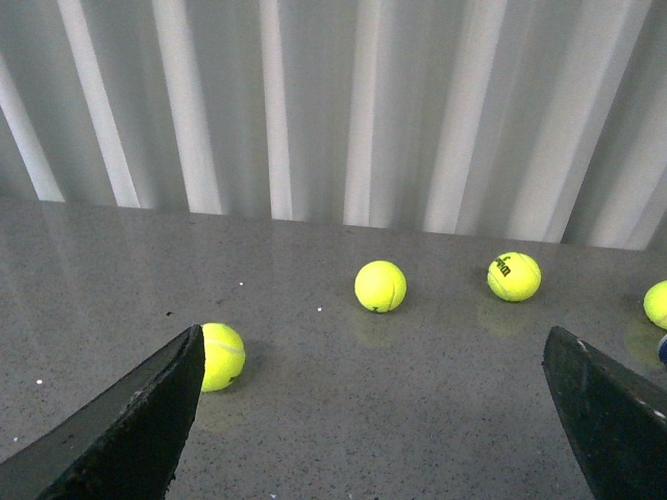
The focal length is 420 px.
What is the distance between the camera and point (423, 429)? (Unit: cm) 40.1
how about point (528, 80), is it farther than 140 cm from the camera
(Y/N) N.
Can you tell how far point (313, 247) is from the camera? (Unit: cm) 69.6
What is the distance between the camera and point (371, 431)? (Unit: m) 0.396
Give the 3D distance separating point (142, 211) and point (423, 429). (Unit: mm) 641
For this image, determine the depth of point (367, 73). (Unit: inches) 24.5
